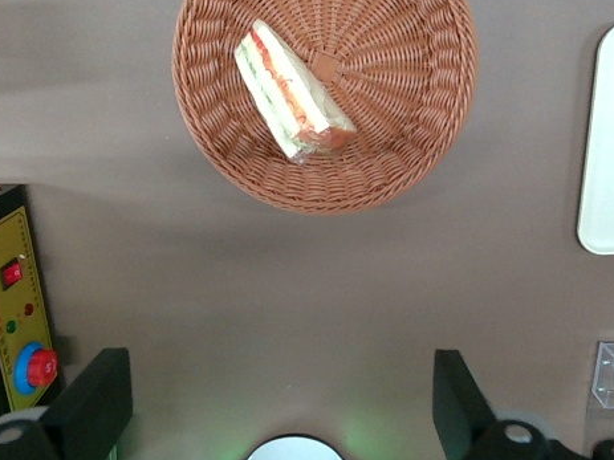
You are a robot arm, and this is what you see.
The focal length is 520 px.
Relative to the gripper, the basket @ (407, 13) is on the right.
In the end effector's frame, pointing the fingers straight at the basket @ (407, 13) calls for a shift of 9.8 centimetres to the right and 17.1 centimetres up.
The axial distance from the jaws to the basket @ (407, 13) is 38.5 centimetres.
